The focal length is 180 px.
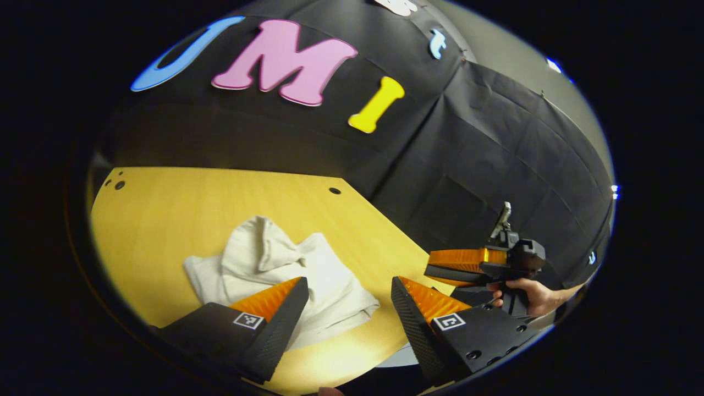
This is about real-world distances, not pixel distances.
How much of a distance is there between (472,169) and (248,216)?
1.047 m

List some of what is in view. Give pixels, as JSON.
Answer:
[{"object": "wooden table", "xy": [182, 203]}, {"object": "off-white trousers", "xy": [280, 269]}]

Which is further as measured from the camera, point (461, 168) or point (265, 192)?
point (461, 168)

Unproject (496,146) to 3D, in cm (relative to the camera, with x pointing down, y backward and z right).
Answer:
(-35.8, -70.7, 82.4)

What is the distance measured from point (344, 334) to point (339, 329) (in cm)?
1.6

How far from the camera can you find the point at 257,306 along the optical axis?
0.078 metres

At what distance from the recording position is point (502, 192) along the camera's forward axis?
2.446ft

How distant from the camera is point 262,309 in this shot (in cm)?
7.5

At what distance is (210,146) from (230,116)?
118 mm

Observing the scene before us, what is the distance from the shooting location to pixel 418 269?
0.547 metres

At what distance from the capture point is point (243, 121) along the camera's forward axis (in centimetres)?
39.0

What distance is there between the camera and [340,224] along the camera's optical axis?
587 mm

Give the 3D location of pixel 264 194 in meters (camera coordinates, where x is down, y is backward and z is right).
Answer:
(-0.022, -0.503, -0.276)

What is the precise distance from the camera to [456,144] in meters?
0.812

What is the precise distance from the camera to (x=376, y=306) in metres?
0.325

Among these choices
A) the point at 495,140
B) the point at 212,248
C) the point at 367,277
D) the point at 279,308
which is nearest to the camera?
the point at 279,308

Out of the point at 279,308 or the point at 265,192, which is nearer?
the point at 279,308

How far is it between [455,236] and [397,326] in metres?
0.802
